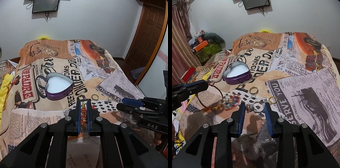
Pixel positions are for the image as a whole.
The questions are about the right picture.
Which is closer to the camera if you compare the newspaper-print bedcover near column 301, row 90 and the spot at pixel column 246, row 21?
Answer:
the newspaper-print bedcover near column 301, row 90
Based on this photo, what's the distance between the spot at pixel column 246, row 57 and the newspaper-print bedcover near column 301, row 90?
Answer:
0.277 m
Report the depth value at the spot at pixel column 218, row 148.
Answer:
0.040 m
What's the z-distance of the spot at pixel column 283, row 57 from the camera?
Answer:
0.362 m
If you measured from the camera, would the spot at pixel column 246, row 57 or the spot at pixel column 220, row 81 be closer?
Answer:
the spot at pixel column 220, row 81
